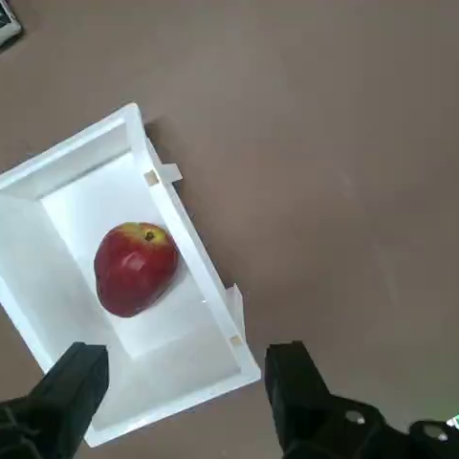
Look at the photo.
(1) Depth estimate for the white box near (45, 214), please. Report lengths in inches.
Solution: Looks like 14.5 inches.
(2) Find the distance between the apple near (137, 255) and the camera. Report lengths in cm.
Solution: The camera is 31.0 centimetres from the apple near (137, 255).
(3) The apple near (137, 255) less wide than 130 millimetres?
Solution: Yes
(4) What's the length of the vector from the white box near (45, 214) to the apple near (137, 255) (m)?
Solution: My estimate is 0.125 metres.
